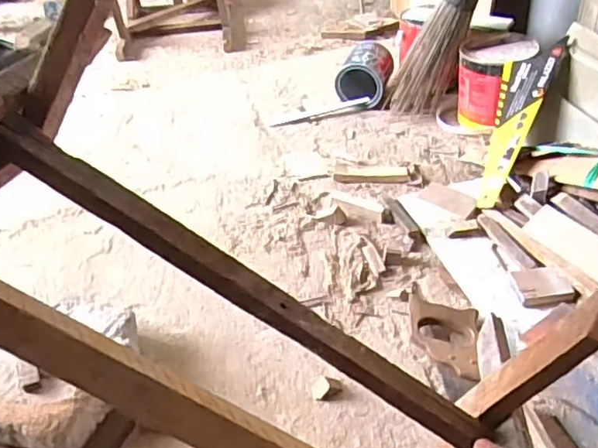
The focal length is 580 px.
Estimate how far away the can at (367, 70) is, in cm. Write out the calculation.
Endpoints: (374, 40), (351, 100)
Physical size ~ 14.7 cm
Size in the image = sqrt((374 - 351)**2 + (100 - 40)**2) = 64 px
Distance from the camera = focal length * physical size / size in the image = 580 * 14.7 / 64 = 133.2 cm
